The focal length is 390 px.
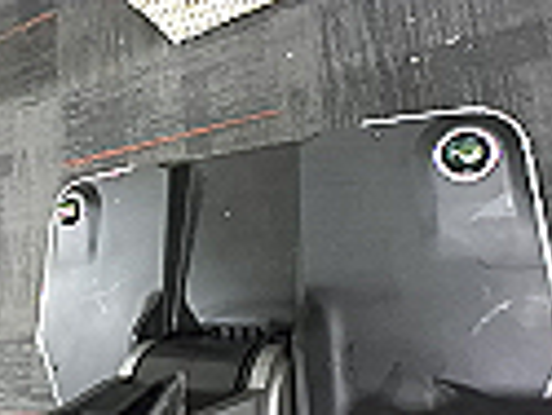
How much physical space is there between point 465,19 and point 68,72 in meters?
0.93

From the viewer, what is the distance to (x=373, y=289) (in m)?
0.41

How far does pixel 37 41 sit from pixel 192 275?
95.3 centimetres

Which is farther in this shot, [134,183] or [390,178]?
[134,183]

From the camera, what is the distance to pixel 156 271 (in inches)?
19.77

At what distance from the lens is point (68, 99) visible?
3.222 feet

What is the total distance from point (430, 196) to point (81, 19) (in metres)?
1.02

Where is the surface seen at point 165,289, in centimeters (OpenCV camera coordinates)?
(-14.6, 10.8, 49.8)

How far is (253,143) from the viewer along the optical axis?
0.79 meters

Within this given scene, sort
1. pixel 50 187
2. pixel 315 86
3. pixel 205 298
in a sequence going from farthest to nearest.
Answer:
pixel 50 187, pixel 315 86, pixel 205 298

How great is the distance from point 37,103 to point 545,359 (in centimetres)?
119.6

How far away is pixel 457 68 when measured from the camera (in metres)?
0.67

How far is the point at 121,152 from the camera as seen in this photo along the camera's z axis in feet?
2.97

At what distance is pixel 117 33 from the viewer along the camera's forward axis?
0.94 m

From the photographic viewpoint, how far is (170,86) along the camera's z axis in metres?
0.87

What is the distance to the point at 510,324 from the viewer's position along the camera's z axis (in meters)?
0.35

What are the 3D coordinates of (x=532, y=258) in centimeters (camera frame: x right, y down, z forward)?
(22.8, 4.6, 36.2)

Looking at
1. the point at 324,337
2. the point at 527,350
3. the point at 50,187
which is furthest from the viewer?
the point at 50,187

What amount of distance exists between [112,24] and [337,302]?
0.92m

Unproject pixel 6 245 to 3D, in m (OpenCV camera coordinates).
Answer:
(-0.750, 0.105, 1.013)

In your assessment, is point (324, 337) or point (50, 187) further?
point (50, 187)

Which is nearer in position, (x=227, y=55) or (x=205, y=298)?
(x=205, y=298)

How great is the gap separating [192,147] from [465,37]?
1.801 ft
